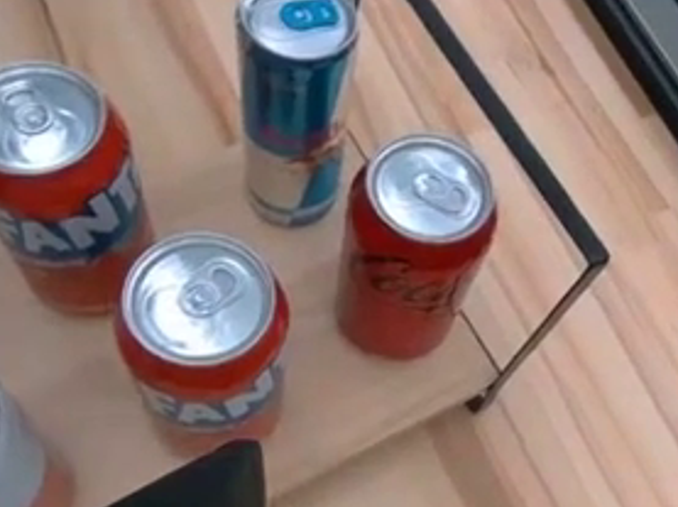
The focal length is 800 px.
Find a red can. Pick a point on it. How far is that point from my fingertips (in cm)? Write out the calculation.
Where the fingertips would meet: pixel (527, 464), depth ≈ 10.9 cm
Red can: pixel (419, 199), depth ≈ 33.1 cm
Forward = object depth − fingertip depth = 33.1 − 10.9 = 22.2 cm
Right of the fingertips ≈ -2.3 cm
Down from the fingertips ≈ -7.2 cm
Straight-line distance = √(forward² + right² + down²) = √(22.2² + (-2.3)² + (-7.2)²) = 23.5 cm
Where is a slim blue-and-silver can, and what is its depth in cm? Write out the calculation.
Pixel: (294, 6)
Edges: (241, 64), (351, 64)
Span in the image = 351 − 241 = 110 px
Real span ≈ 4.9 cm
Distance = focal length × real span ÷ span in the image = 800 × 4.9 ÷ 110 = 35.6 cm
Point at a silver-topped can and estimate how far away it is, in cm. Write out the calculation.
Pixel: (201, 322)
Edges: (118, 341), (285, 341)
Span in the image = 285 − 118 = 167 px
Real span ≈ 6.0 cm
Distance = focal length × real span ÷ span in the image = 800 × 6.0 ÷ 167 = 28.7 cm
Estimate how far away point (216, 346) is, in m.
0.289
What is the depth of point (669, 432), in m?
0.501
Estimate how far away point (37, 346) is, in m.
0.395
